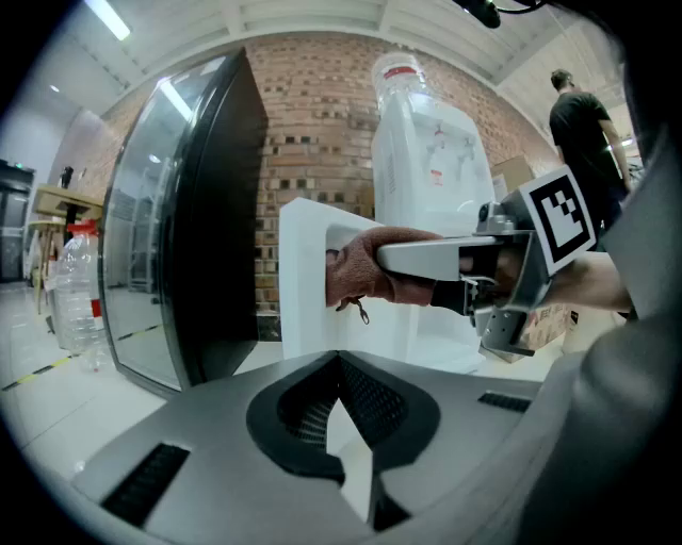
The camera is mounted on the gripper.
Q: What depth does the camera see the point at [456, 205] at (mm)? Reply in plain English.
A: The distance from the camera to the point at [456, 205] is 349 mm.
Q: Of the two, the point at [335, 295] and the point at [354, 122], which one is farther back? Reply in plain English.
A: Out of the point at [335, 295] and the point at [354, 122], the one further from the camera is the point at [354, 122].
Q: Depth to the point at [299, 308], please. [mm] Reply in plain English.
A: Measured from the camera, the point at [299, 308] is 122 mm away.
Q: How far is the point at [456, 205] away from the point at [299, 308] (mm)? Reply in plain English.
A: The estimated distance from the point at [299, 308] to the point at [456, 205] is 448 mm.
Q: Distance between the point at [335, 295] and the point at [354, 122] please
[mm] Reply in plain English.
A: The 3D distance between the point at [335, 295] and the point at [354, 122] comes to 938 mm.
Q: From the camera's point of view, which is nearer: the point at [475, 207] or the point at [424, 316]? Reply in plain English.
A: In this photo, of the point at [475, 207] and the point at [424, 316], the one closer to the camera is the point at [475, 207].
